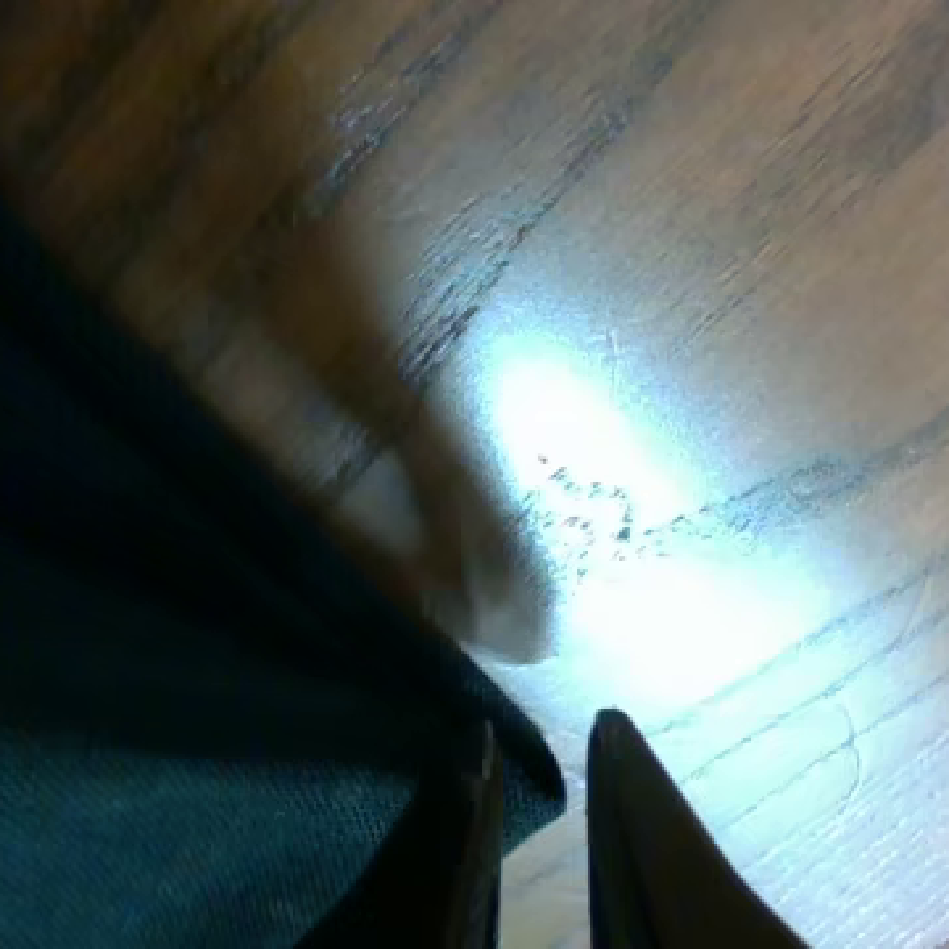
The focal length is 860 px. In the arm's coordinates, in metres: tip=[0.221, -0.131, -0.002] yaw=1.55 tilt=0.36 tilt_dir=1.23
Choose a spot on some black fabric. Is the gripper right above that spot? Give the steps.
Black fabric: at (85, 720)
Spot straight below the gripper: (501, 703)
Offset right in the image ≈ -0.044 m
Offset up in the image ≈ 0.014 m
Image right, in the arm's axes = (cos(yaw), sin(yaw)) = (cos(1.55), sin(1.55)) = (0.021, 1.000)
Image up, in the arm's axes = (-sin(yaw), cos(yaw)) = (-1.000, 0.021)
Move = offset right · image right + offset up · image up = -0.044 · (0.021, 1.000) + 0.014 · (-1.000, 0.021) = (-0.015, -0.044) m
New position = tip + move = (0.221, -0.131) + (-0.015, -0.044) = (0.206, -0.175) m
Distance to move = √((-0.015)² + (-0.044)²) = 0.046 m
Lined up (within 0.02 m)? 0.046 ≥ 0.02, so no
